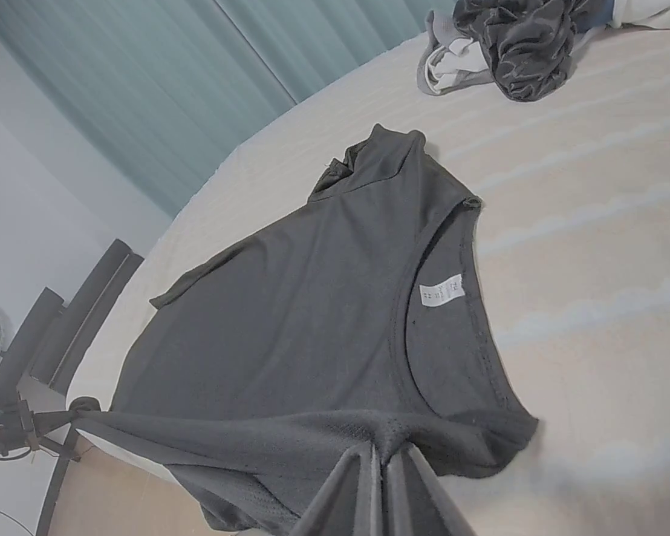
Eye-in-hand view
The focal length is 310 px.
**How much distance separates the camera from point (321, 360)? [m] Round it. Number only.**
0.2

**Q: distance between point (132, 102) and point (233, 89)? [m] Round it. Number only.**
0.8

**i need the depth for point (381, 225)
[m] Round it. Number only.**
0.3

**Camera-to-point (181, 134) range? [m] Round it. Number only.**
2.0

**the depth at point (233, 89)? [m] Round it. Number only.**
1.7

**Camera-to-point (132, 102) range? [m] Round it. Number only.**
1.8

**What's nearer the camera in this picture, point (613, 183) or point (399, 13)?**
point (613, 183)

